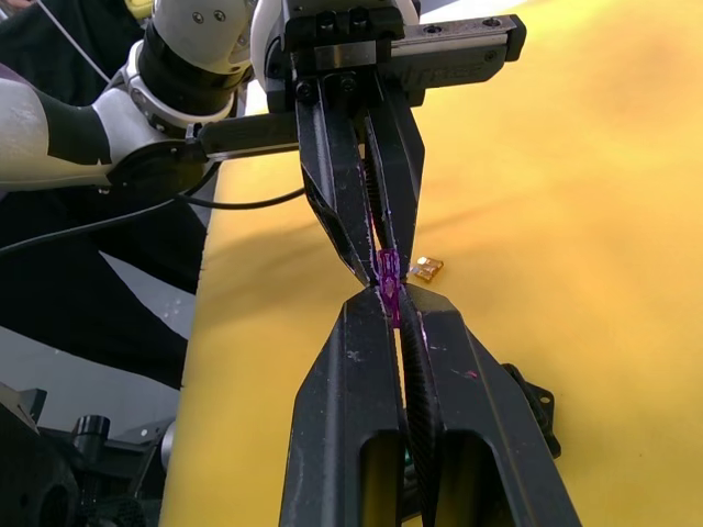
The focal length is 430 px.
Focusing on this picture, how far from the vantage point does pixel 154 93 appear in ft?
0.880

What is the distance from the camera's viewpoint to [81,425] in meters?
0.541

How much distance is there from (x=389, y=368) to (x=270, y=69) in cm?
12.2

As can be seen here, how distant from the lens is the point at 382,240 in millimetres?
116

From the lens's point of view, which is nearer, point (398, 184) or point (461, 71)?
point (398, 184)

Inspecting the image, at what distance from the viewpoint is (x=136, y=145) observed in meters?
0.285

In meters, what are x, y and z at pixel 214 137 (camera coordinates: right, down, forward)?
(-0.050, -0.045, 0.157)

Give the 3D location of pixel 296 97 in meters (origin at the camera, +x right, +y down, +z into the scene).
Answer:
(-0.018, -0.055, 0.143)

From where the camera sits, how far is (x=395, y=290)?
93 mm

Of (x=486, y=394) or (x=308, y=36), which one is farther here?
(x=308, y=36)

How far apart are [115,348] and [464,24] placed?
0.845 meters

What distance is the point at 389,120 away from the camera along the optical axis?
0.435 feet

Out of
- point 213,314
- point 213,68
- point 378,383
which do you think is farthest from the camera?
point 213,314

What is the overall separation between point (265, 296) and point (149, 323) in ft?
1.972

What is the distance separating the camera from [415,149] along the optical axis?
0.418 feet

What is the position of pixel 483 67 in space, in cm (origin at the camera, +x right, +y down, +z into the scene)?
(4.7, -6.8, 14.8)

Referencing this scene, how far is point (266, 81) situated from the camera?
0.151 metres

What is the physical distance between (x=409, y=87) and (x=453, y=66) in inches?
0.64

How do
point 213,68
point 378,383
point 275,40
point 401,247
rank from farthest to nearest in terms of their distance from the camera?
point 213,68 > point 275,40 > point 401,247 > point 378,383

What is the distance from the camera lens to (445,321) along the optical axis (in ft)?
0.247

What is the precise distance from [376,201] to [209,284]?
282 mm

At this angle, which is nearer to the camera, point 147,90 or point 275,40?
point 275,40

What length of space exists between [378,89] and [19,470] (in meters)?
0.301
